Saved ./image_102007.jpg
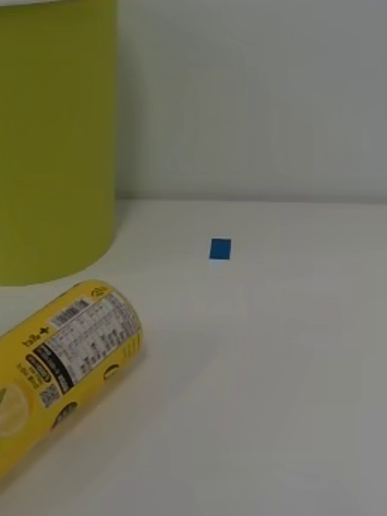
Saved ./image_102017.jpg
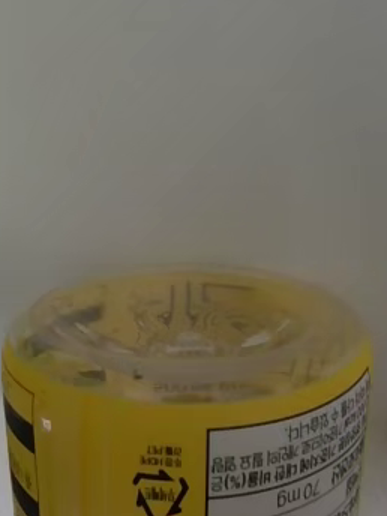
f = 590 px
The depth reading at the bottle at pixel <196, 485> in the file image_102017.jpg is 3.0 inches.
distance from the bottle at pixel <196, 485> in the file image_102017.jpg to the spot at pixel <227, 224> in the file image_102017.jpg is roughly 2.7 inches
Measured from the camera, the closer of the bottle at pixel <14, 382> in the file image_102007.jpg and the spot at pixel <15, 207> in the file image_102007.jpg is the bottle at pixel <14, 382> in the file image_102007.jpg.
